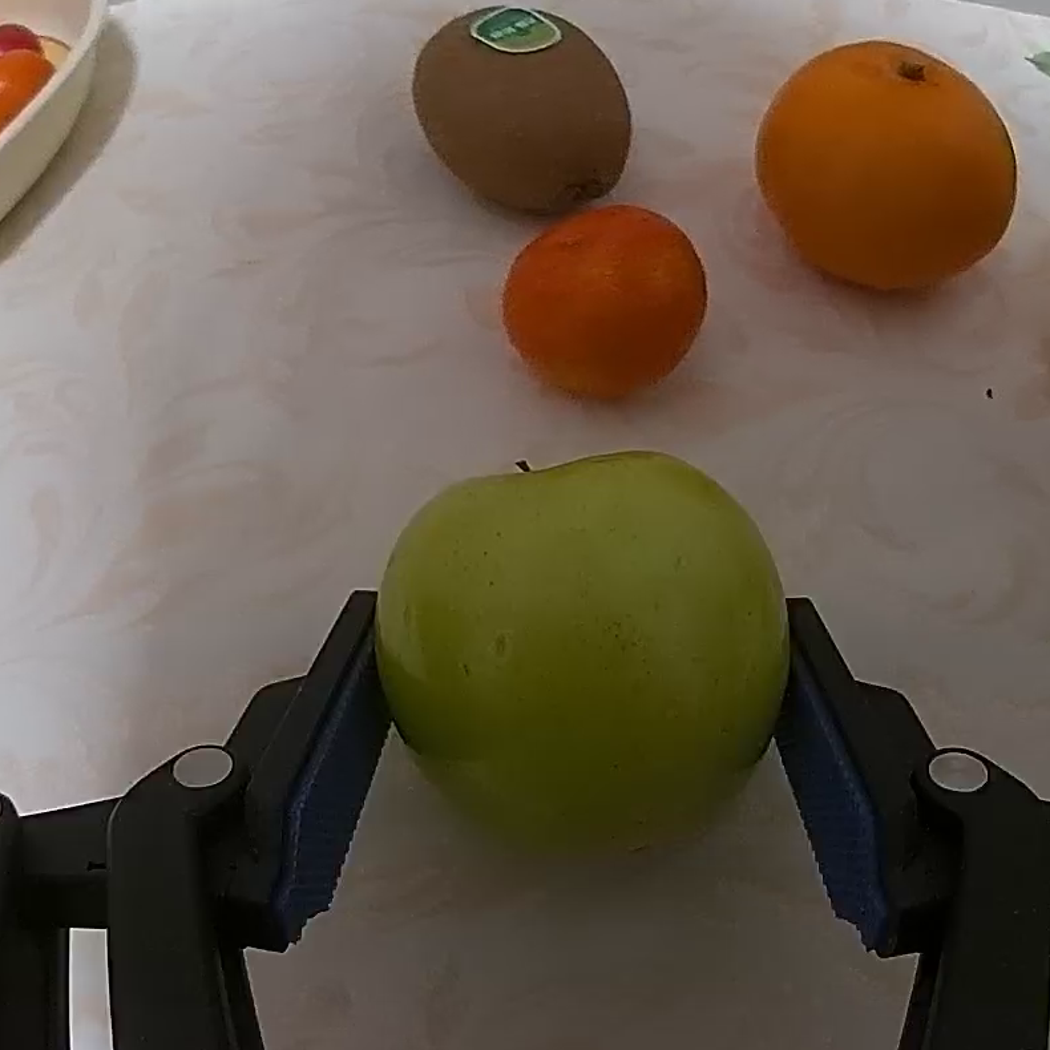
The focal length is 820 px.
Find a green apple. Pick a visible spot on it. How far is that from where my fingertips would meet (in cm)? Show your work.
Where the fingertips would meet: pixel (582, 618), depth: about 13.1 cm
Green apple: pixel (585, 625), depth: about 8.6 cm
Ahead = object depth - fingertip depth = 8.6 - 13.1 = -4.5 cm
Right of the fingertips: about 0.0 cm
Down from the fingertips: about -1.1 cm
Straight-line distance = sqrt(ahead^2 + right^2 + down^2) = sqrt((-4.5)^2 + 0.0^2 + (-1.1)^2) = 4.6 cm
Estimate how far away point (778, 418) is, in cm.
15.9
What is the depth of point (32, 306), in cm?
17.4
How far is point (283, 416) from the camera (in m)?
0.157
